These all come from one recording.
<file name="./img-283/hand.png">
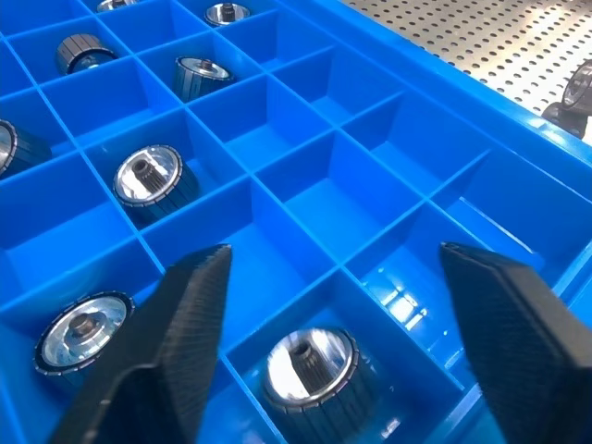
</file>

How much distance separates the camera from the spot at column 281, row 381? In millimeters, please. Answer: 121
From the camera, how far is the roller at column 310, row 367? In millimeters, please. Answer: 122
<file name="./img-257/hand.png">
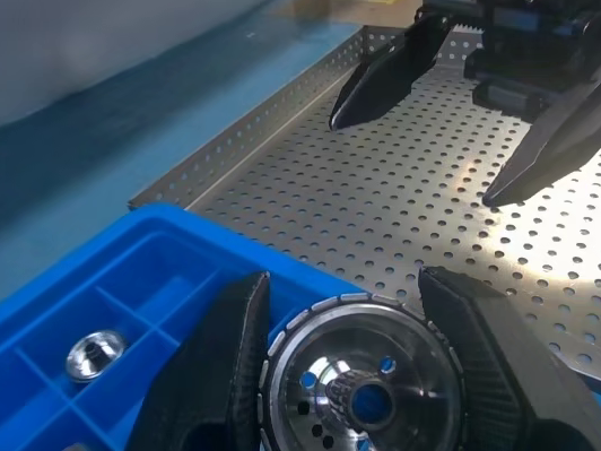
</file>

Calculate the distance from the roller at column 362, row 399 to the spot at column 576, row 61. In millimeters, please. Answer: 165
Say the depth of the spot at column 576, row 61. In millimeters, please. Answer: 174
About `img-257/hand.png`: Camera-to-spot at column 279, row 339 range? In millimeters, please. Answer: 88
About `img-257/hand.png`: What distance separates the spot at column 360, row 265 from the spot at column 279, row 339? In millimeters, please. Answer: 217
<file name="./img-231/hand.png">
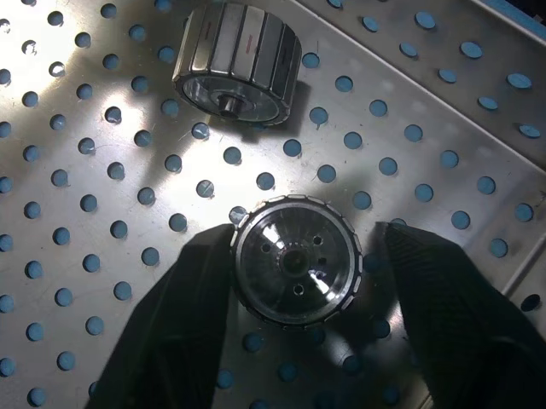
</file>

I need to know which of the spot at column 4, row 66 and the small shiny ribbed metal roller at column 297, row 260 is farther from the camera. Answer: spot at column 4, row 66
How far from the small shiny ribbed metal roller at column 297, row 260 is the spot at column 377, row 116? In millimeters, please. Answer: 58
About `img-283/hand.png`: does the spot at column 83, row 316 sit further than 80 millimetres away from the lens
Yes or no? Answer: Yes
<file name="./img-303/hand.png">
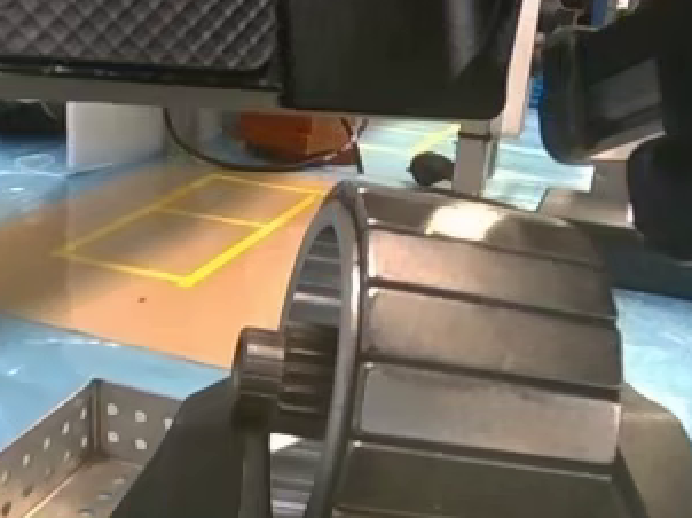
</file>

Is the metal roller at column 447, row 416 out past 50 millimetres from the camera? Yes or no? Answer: Yes
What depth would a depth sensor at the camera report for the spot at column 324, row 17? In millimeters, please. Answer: 75
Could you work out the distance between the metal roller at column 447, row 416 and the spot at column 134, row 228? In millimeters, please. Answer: 693
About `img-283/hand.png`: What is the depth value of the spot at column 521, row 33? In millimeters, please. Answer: 343
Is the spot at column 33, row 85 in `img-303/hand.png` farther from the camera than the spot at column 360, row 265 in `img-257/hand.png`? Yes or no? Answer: No
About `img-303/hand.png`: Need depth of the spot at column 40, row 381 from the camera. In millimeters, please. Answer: 465
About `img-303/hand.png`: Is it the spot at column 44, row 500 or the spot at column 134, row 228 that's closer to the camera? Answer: spot at column 44, row 500
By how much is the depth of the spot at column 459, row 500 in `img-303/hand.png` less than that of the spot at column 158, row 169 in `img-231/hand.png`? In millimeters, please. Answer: 46
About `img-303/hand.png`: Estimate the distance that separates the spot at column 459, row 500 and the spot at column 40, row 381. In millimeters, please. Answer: 433
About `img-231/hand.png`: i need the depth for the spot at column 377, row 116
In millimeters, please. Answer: 114
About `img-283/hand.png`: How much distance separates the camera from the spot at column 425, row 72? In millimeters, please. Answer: 181
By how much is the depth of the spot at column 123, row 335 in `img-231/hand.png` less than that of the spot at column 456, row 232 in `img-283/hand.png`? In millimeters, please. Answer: 82
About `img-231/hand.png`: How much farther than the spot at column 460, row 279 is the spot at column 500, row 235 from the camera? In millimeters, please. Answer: 37
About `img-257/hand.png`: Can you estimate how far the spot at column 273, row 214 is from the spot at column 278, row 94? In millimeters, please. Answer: 170
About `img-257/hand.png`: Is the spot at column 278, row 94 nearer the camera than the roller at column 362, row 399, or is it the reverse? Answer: roller at column 362, row 399
